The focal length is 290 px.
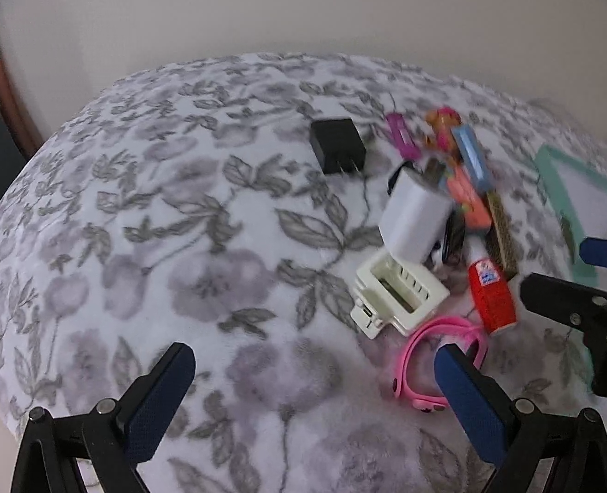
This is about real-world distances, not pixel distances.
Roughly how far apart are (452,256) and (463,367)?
0.303ft

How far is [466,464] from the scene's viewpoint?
112mm

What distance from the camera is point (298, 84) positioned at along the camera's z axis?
1.197 feet

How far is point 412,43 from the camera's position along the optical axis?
41.1 cm

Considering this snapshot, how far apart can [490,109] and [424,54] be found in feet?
0.60

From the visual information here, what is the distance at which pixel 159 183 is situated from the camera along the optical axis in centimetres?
25.7

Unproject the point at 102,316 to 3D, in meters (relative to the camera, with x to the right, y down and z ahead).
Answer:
(-0.158, 0.051, 0.178)

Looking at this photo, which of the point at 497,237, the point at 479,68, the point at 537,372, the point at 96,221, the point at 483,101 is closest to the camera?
the point at 537,372

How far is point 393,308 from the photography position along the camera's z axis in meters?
0.15

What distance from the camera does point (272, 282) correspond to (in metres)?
0.19

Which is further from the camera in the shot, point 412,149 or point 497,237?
point 412,149

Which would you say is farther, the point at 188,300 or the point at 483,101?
the point at 483,101

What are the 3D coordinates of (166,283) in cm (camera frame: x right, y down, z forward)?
(-10.2, 2.6, 19.2)

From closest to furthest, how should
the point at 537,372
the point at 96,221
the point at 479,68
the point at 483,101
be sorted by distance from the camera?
the point at 537,372, the point at 96,221, the point at 483,101, the point at 479,68

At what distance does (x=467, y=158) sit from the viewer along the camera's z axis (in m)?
0.21

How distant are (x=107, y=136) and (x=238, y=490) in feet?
1.53

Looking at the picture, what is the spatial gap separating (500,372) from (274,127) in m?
0.31

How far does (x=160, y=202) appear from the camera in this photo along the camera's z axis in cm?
24.1

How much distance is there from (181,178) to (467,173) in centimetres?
28.5

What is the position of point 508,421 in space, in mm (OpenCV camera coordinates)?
(56, 47, 52)

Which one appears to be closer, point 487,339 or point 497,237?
point 487,339

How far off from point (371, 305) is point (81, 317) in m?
0.22

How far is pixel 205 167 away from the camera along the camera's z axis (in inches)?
10.38
